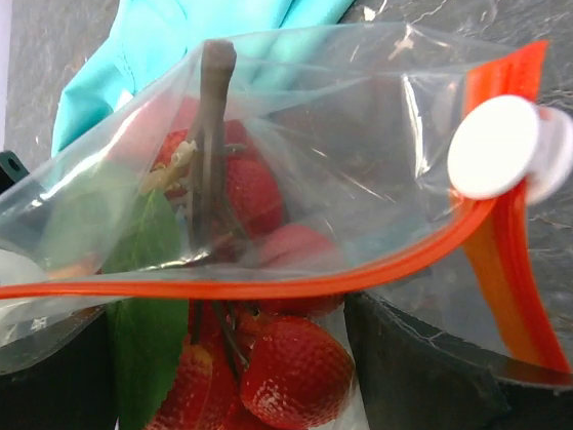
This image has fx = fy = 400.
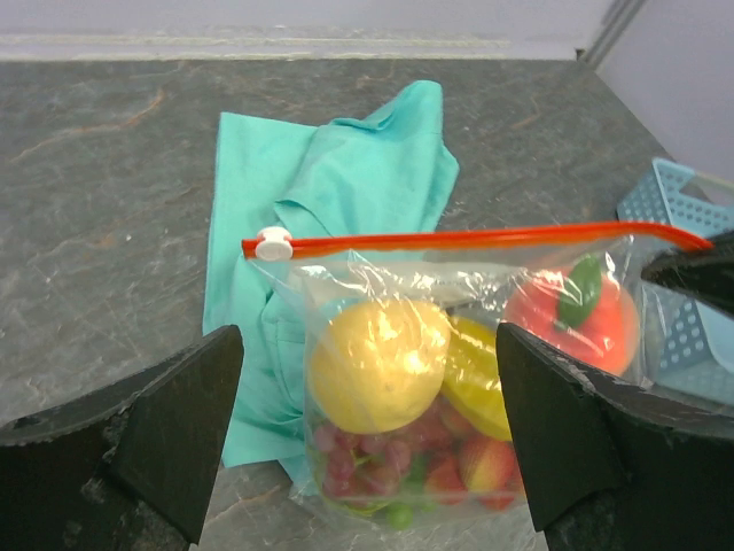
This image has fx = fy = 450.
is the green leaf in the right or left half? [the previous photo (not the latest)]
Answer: left
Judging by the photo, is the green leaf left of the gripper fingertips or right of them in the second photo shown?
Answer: right
